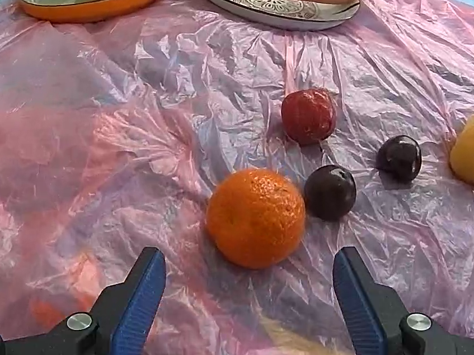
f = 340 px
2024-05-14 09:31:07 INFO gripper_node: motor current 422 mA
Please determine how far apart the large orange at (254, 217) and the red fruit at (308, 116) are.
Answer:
About 8.3 cm
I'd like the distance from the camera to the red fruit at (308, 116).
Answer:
About 19.9 cm
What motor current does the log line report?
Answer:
422 mA
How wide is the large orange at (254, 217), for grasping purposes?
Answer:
About 4.5 cm
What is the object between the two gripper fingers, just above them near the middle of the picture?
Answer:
It is a round orange fruit, like an orange or a mandarin.
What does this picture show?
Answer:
Several round, fruit-like objects in different colours sit on a crinkled, pinkish plastic sheet, with dishes at the top edge and two gripper fingers at the bottom.
